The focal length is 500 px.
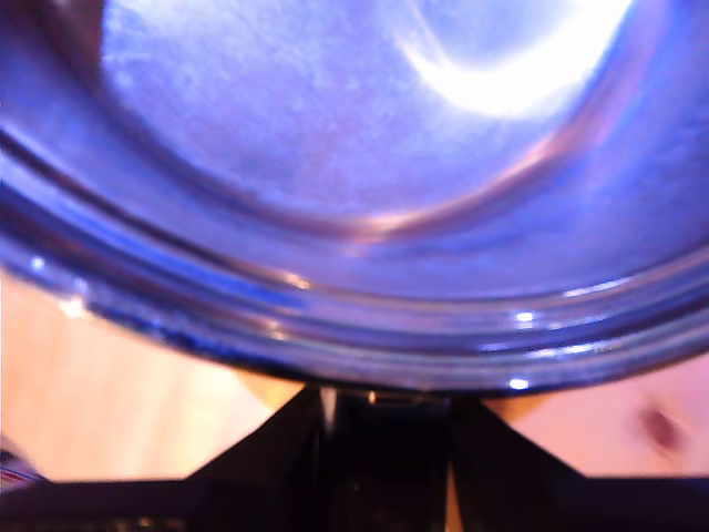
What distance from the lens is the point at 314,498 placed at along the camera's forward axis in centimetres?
10.4

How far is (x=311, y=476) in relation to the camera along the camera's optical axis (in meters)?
0.103

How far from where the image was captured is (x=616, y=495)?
0.182ft

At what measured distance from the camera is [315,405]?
0.109m

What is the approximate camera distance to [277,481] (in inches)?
3.19

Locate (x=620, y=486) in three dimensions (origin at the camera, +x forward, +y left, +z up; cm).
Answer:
(5.7, -2.9, -2.4)

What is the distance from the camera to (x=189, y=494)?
0.187 feet

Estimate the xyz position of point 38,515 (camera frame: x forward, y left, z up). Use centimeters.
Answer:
(5.4, 3.5, -2.6)

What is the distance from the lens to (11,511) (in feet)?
0.177

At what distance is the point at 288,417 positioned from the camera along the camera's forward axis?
0.102 meters

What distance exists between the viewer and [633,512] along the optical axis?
53mm
